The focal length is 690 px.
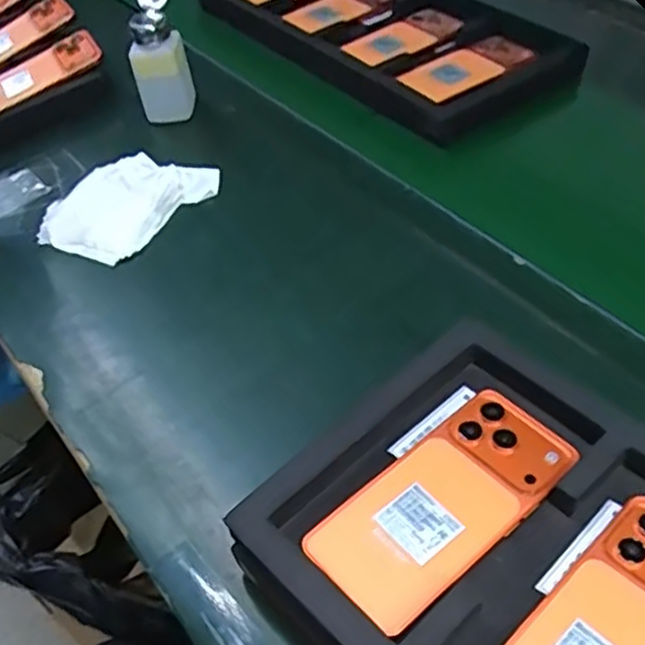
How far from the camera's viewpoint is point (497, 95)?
78.2 centimetres

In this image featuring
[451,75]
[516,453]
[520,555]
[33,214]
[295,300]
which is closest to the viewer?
[520,555]

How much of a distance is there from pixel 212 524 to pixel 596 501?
243mm

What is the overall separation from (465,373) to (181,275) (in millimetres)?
290

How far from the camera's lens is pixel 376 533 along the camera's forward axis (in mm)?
390

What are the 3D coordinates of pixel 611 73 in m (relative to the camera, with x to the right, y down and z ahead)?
(0.331, -0.283, 0.835)

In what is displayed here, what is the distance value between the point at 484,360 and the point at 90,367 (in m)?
0.315

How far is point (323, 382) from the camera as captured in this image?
0.545 metres

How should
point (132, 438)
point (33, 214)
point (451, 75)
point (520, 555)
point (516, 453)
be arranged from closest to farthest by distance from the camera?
point (520, 555) < point (516, 453) < point (132, 438) < point (33, 214) < point (451, 75)

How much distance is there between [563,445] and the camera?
418 millimetres

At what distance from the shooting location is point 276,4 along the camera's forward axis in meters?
0.984

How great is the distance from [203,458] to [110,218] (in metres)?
0.298

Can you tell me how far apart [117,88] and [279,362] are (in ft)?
1.561

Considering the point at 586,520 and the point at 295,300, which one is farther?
the point at 295,300

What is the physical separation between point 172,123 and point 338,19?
0.278 m

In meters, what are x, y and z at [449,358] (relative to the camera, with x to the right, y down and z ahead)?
(0.084, 0.025, 0.463)

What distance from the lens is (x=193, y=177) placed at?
2.399ft

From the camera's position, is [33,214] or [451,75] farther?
[451,75]

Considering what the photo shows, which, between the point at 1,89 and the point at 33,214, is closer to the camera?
the point at 33,214

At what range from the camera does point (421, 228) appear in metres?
0.654

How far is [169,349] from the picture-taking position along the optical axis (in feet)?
1.905

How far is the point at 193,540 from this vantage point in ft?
1.481

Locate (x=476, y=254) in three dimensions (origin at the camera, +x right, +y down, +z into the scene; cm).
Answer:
(13.4, -5.8, 62.0)
